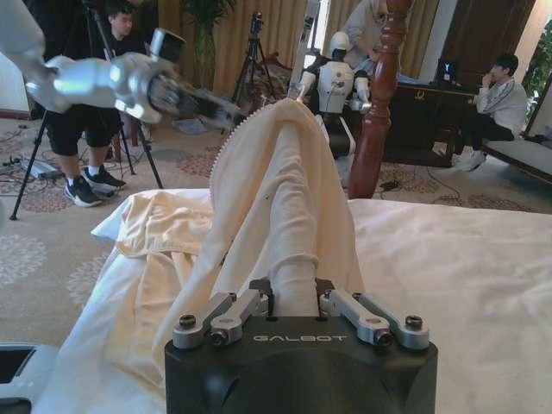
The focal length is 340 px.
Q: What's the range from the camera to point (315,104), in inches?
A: ~108.5 inches
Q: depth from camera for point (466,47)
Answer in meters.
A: ~4.139 meters
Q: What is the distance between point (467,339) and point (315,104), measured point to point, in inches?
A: ~96.7 inches
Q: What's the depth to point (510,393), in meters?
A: ~0.466 meters
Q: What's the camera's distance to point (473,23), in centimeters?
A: ~403.2 centimeters
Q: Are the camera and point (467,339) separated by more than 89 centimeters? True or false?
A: false
